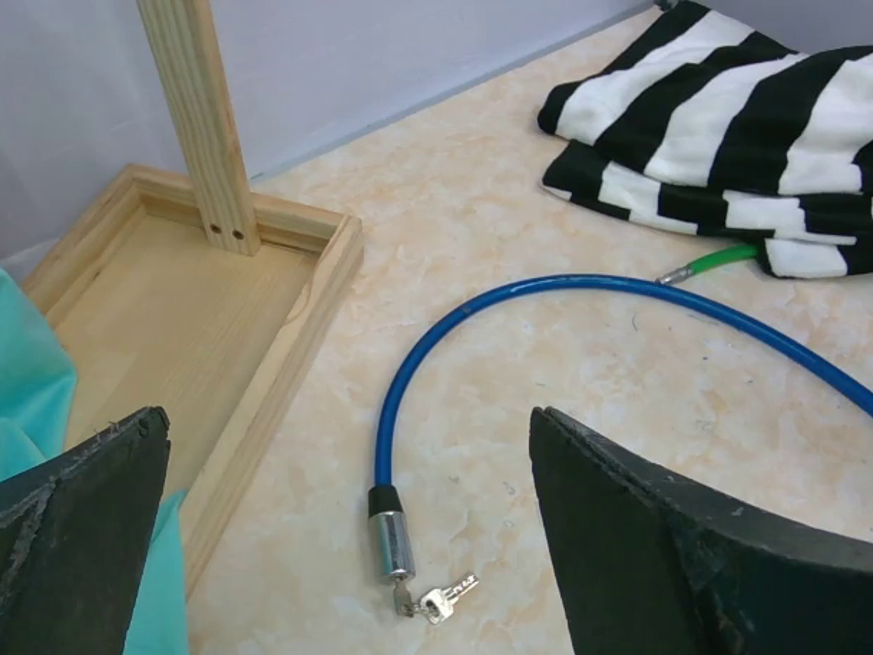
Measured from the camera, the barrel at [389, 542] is 39 cm away.
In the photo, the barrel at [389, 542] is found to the right of the gripper.
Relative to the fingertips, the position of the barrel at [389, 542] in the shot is lower.
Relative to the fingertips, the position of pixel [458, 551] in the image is lower.
